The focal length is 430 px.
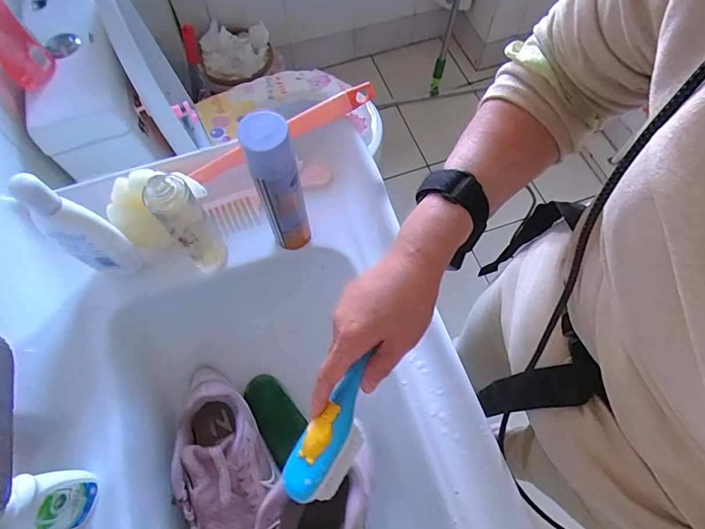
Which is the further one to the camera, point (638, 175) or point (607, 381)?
point (607, 381)

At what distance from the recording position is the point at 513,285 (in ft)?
1.621

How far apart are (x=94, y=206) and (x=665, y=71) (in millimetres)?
558

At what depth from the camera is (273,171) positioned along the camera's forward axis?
382 mm

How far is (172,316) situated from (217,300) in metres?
0.053

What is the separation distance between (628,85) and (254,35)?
1.233 meters

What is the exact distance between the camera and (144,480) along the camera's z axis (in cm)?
43.9

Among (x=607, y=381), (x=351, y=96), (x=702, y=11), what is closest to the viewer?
(x=702, y=11)

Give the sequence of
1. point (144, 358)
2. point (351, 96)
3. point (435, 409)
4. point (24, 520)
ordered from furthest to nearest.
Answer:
point (351, 96) > point (144, 358) > point (435, 409) > point (24, 520)

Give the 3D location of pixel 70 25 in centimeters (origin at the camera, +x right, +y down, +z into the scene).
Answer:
(-46.0, -38.9, 69.8)

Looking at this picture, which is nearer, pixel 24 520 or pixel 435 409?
pixel 24 520

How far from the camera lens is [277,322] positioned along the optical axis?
53.6 cm

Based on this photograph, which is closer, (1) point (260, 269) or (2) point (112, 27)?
(1) point (260, 269)

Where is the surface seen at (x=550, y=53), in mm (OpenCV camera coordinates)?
(143, -153, 310)

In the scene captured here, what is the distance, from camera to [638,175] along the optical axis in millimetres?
213

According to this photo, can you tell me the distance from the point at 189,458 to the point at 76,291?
21.9 centimetres

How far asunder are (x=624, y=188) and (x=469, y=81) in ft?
4.879

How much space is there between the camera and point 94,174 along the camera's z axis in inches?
27.73

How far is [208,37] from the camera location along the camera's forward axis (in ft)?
4.039

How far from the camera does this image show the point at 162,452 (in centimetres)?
46.3

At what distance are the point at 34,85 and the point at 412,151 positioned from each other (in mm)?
1143

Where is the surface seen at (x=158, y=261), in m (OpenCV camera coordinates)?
(-0.223, -0.003, 0.491)

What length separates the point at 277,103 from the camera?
1.076 metres
